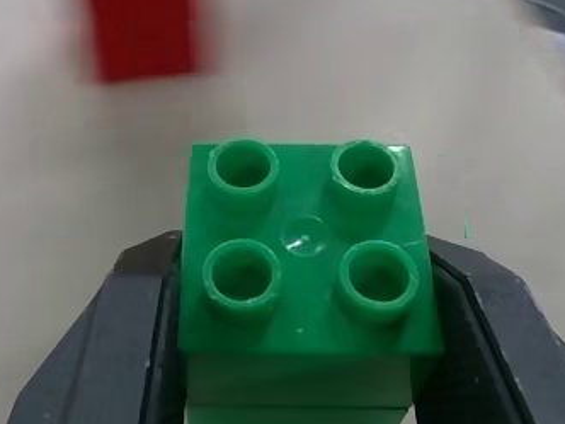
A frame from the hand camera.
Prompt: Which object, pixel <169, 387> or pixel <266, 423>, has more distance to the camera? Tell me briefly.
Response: Probably pixel <266, 423>.

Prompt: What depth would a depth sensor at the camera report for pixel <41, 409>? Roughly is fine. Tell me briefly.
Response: Its depth is about 6 cm.

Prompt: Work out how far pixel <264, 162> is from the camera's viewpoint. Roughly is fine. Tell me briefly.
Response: That's 9 cm.

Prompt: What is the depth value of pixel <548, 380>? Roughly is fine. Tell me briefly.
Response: It's about 6 cm away.

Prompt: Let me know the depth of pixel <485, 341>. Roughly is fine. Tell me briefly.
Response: Close to 7 cm.

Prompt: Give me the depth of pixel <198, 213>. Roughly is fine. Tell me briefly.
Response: It's 8 cm away.

